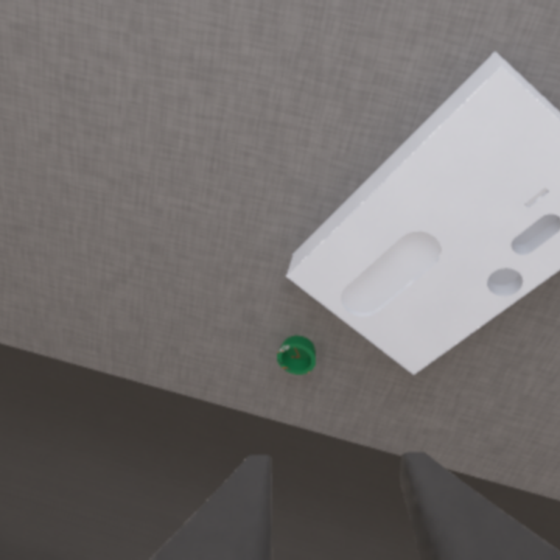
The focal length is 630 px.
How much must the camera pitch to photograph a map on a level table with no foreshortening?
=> 34°
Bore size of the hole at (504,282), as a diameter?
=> 2.6 cm
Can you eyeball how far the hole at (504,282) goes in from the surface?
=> 1.7 cm
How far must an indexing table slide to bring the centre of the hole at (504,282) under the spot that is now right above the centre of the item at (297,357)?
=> 19.8 cm
